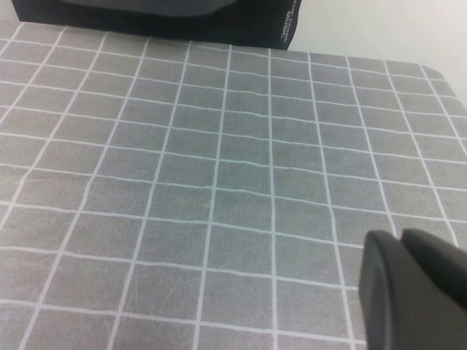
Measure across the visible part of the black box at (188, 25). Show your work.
True span ≈ 35.8 cm
Edge pixels: (62, 25), (296, 25)
Apparent span = 296 − 62 = 234 px
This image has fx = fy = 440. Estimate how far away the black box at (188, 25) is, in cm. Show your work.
Depth = focal length × true span ÷ apparent span = 440 × 35.8 ÷ 234 = 67.3 cm
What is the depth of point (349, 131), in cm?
55.9
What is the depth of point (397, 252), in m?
0.103
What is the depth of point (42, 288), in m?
0.342
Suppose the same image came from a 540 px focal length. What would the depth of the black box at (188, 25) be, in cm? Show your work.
Depth = focal length × true span ÷ apparent span = 540 × 35.8 ÷ 234 = 82.6 cm
